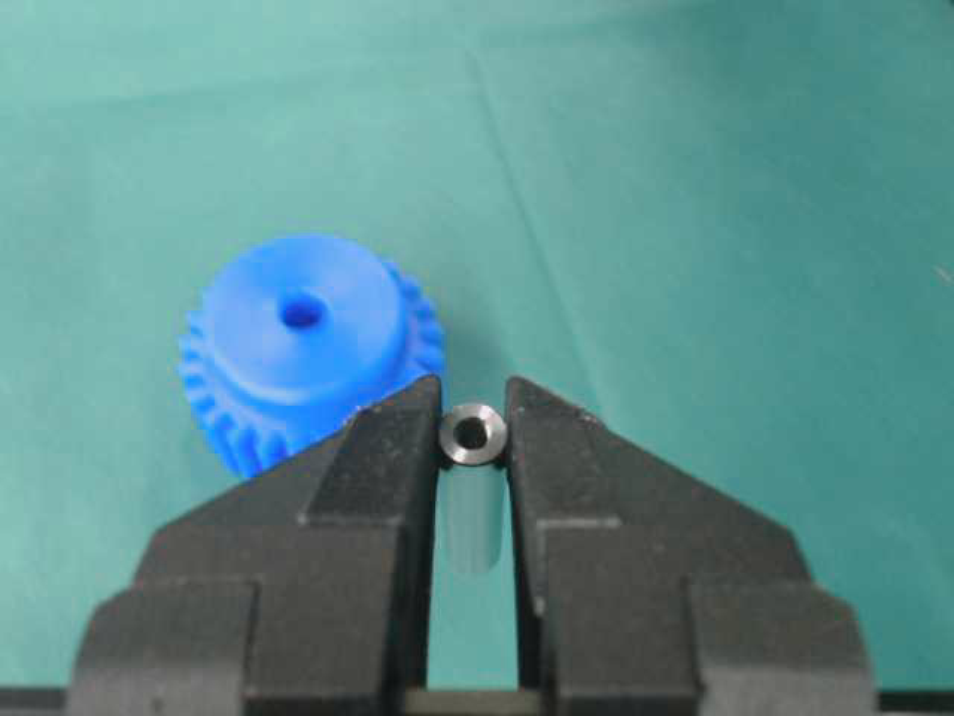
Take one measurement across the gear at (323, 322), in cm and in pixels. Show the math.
Actual span ~ 7.6 cm
Edges: (188, 399), (408, 276)
Span in pixels = sqrt((408 - 188)**2 + (399 - 276)**2) = 252 px
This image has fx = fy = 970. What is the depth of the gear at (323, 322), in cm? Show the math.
Depth = focal length * actual span / span in pixels = 970 * 7.6 / 252 = 29.3 cm
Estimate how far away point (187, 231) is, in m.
0.36
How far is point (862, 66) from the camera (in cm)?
40.6
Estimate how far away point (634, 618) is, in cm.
8.0
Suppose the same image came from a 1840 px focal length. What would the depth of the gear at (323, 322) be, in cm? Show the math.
Depth = focal length * actual span / span in pixels = 1840 * 7.6 / 252 = 55.5 cm
